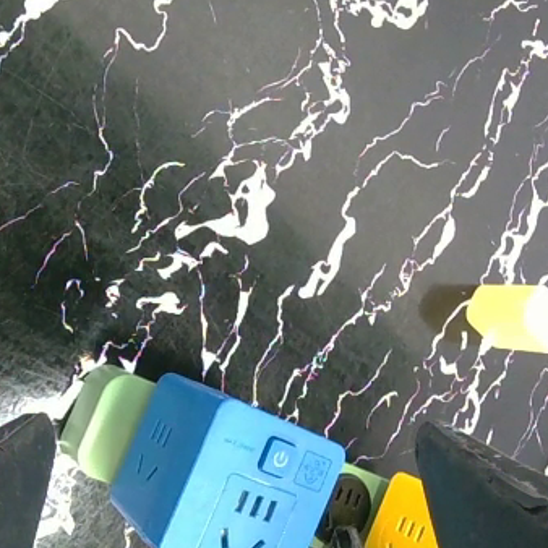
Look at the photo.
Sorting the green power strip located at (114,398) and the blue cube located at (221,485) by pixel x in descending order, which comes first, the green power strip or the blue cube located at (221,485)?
the blue cube

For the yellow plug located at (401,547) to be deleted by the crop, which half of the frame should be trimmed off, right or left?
right

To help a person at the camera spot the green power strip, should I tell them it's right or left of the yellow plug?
left

